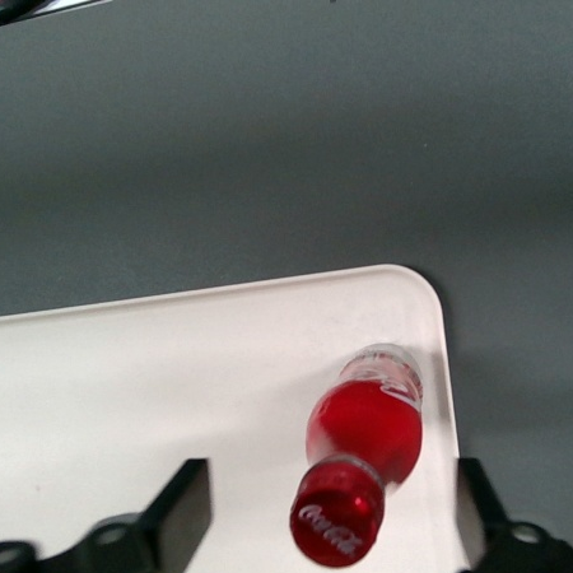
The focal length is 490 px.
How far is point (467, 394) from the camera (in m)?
0.323
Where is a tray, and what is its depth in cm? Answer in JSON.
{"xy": [78, 406], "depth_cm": 34.8}
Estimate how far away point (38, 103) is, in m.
0.336
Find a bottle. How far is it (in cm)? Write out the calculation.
Location: (364, 429)
Edges: (307, 429), (404, 478)
Apparent size = sqrt((404 - 307)^2 + (478 - 429)^2) = 109 px
Actual size ≈ 4.7 cm
Distance = focal length * actual size / apparent size = 490 * 4.7 / 109 = 21.1 cm
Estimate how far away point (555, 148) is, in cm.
30.7
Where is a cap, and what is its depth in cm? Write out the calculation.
Location: (335, 518)
Edges: (319, 563), (356, 460)
Apparent size = sqrt((356 - 319)^2 + (563 - 460)^2) = 109 px
Actual size ≈ 3.3 cm
Distance = focal length * actual size / apparent size = 490 * 3.3 / 109 = 14.8 cm
